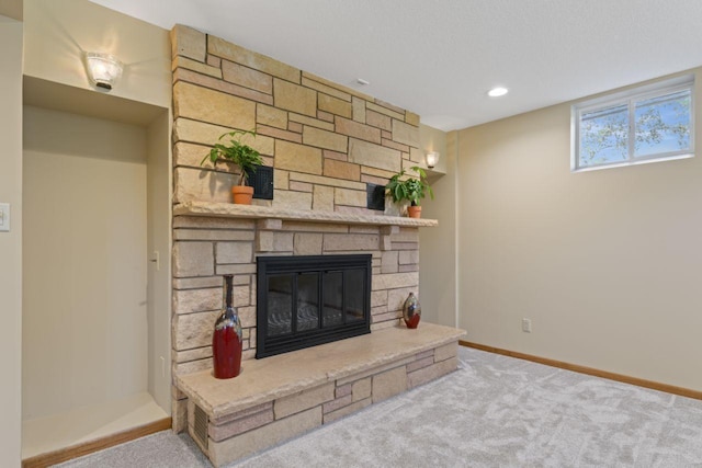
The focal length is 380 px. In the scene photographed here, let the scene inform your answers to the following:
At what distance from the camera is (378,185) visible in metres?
3.56

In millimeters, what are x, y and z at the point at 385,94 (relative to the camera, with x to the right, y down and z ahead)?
(320, -1288, 3469)

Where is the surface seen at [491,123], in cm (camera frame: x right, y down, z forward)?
(156, -123, 416)

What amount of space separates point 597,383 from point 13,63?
4448 mm

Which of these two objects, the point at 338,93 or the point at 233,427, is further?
the point at 338,93

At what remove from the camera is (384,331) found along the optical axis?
348 centimetres

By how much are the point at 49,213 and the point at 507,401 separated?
3.40 m

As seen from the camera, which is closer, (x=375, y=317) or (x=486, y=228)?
(x=375, y=317)

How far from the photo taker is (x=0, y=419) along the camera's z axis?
5.71 ft

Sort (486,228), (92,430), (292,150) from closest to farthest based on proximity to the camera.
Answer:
(92,430)
(292,150)
(486,228)

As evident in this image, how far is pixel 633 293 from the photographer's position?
125 inches

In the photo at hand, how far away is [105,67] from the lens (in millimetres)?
2070

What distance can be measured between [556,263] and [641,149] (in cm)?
121

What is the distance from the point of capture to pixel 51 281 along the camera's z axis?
241 centimetres

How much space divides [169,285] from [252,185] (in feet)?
2.80

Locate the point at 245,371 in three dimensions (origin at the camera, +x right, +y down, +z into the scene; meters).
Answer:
(-0.68, 0.88, 2.41)

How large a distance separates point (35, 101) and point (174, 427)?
7.08 ft

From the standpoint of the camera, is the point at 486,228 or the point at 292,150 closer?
the point at 292,150

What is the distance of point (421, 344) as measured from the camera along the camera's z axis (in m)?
3.08

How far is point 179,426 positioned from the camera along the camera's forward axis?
2328 mm

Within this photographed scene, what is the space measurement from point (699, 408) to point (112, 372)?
418 centimetres

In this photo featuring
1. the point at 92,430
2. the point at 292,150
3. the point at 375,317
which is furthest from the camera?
the point at 375,317

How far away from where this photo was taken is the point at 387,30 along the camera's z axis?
2404 millimetres
